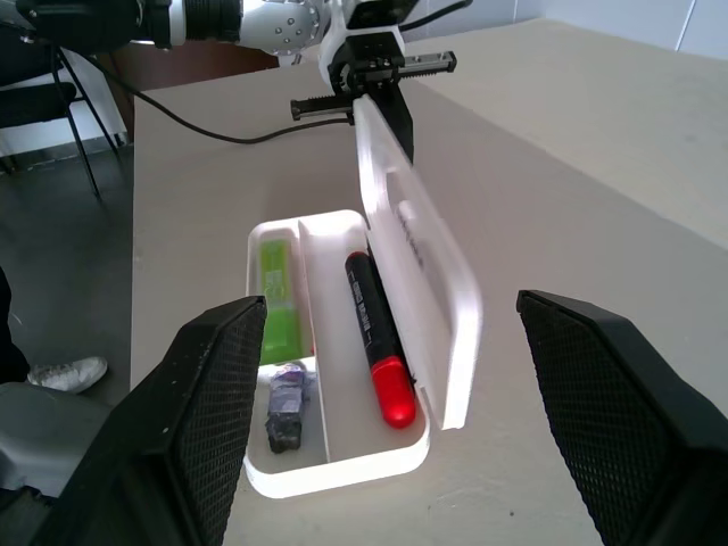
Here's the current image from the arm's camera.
### How far does the surface at [204, 390] lie from the point of view of this shot in millimeters? Digits only.
66

### What distance separates the surface at [633, 189] from the surface at [604, 405] in millimeters? Digits only.
386

### Tell me how far it is between the red marker near [374, 330] and the surface at [284, 279]. I need it in millimeters. Digits only. Don't guess: give "None" if it isn't shown.
79

